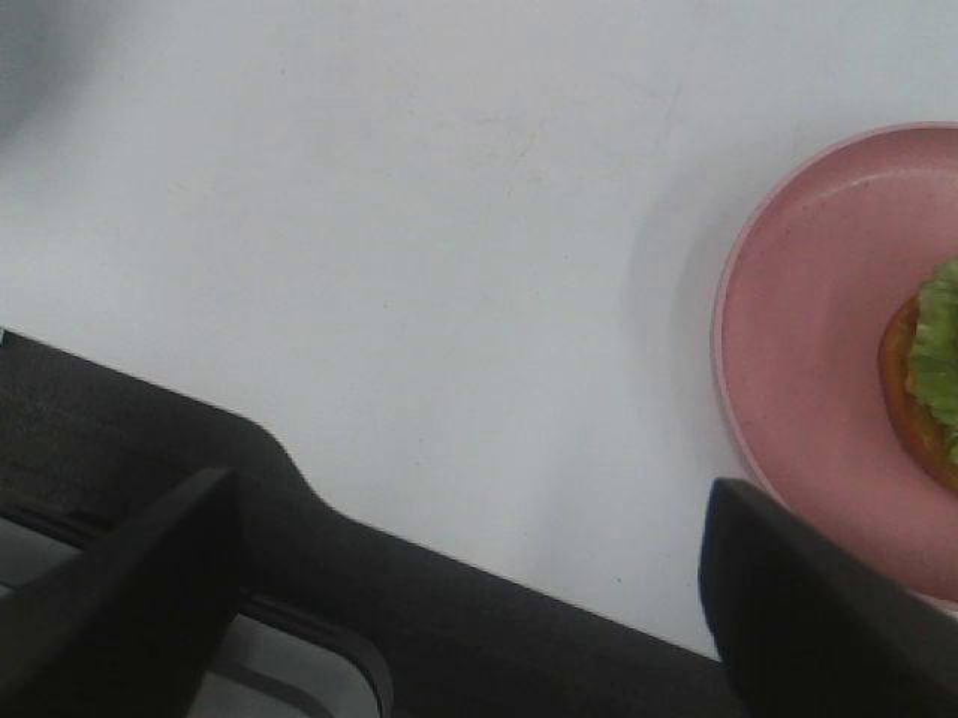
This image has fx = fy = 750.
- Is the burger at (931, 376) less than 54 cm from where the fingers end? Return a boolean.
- true
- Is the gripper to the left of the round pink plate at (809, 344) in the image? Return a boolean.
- true
